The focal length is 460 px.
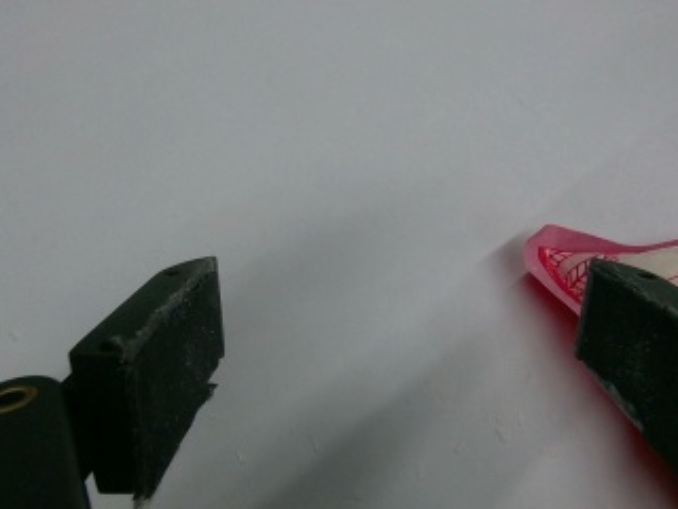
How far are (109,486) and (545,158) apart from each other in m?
0.19

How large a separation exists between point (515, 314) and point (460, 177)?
0.208 ft

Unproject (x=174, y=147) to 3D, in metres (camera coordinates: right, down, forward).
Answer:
(-0.068, -0.045, 0.195)

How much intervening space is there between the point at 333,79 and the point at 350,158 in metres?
0.05

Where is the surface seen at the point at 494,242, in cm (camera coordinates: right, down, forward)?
(6.0, -0.4, 17.4)

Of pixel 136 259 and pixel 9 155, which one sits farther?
pixel 9 155

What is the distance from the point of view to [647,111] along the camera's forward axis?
214 millimetres

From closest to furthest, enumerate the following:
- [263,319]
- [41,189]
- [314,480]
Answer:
[314,480] < [263,319] < [41,189]

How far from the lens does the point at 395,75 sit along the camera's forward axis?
0.22 metres

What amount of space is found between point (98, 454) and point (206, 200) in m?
0.12

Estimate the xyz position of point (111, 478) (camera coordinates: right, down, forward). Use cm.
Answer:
(-3.4, 3.4, 7.1)

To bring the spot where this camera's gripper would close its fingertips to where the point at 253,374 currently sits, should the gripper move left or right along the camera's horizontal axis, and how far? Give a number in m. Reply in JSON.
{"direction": "left", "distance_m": 0.042}

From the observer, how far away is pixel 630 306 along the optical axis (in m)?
0.08

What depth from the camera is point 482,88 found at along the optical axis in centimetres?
21.9

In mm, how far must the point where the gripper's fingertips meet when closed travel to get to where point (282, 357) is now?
57

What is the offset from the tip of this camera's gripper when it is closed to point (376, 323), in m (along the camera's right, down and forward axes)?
(-0.002, 0.016, 0.045)

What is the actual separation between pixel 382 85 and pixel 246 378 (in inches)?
5.79

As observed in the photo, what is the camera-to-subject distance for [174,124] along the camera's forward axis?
201 mm

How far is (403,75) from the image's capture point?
222 mm

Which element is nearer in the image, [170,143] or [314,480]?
[314,480]

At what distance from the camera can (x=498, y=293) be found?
0.535 ft

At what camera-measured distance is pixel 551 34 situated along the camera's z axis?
243 millimetres

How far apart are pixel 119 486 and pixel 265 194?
0.418ft

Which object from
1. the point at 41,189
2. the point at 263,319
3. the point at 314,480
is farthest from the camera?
the point at 41,189

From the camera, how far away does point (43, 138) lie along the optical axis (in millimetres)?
195

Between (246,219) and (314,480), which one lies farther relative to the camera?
(246,219)

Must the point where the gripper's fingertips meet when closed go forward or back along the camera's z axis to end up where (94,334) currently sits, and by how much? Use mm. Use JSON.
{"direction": "back", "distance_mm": 42}
